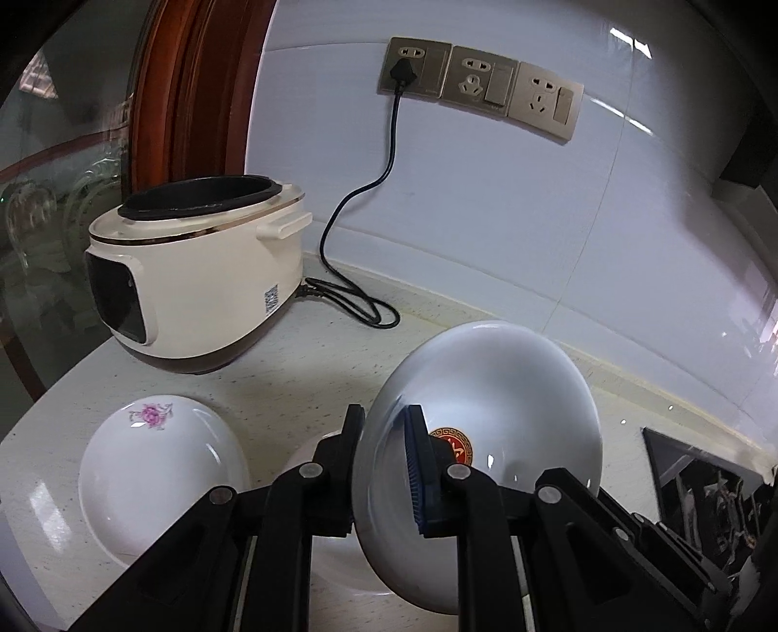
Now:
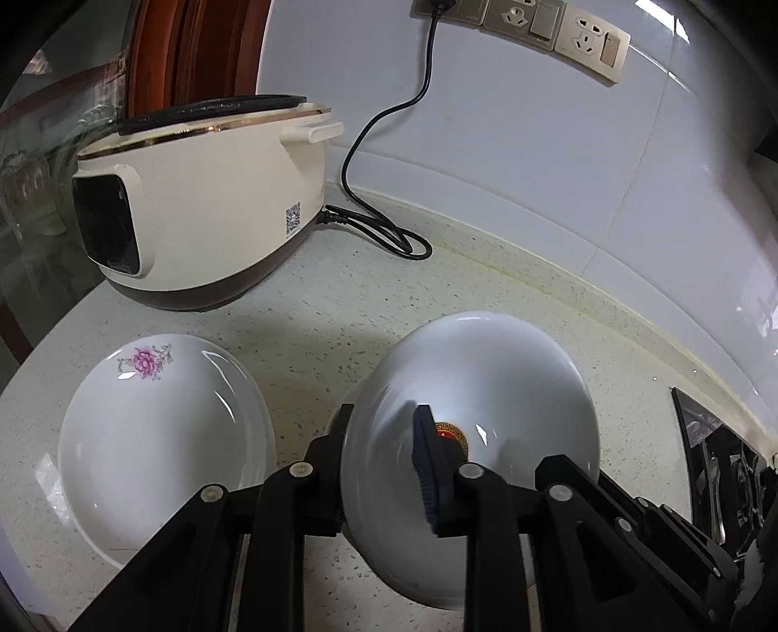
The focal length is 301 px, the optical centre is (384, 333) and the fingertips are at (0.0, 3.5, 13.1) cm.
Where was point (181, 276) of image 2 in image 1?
[180, 346]
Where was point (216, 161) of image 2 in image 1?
[204, 258]
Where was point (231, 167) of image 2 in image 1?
[216, 263]
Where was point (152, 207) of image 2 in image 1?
[155, 292]
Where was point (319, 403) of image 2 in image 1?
[289, 456]
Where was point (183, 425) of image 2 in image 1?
[182, 467]
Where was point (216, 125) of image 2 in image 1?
[203, 228]
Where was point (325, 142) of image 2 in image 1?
[294, 234]
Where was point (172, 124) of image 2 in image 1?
[168, 219]
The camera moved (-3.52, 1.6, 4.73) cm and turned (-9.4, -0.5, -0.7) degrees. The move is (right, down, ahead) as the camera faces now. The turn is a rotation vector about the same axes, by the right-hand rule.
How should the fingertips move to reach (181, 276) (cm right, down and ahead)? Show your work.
In image 1: (180, 346)
Lens distortion: too large to triangulate
Estimated depth ≈ 18.5 cm
Right of the camera ≈ -15.2 cm
Down from the camera ≈ -4.2 cm
Offset = (right, down, depth) - fingertips = (-15.2, -4.2, 18.5) - (0.0, 3.5, 13.1) = (-15.2, -7.7, 5.4) cm
Between the fingers? no
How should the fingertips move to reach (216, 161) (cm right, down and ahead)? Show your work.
In image 1: (204, 258)
Lens distortion: too large to triangulate
Estimated depth ≈ 14.8 cm
Right of the camera ≈ -10.8 cm
Down from the camera ≈ -11.0 cm
Offset = (right, down, depth) - fingertips = (-10.8, -11.0, 14.8) - (0.0, 3.5, 13.1) = (-10.8, -14.5, 1.7) cm
Between the fingers? no
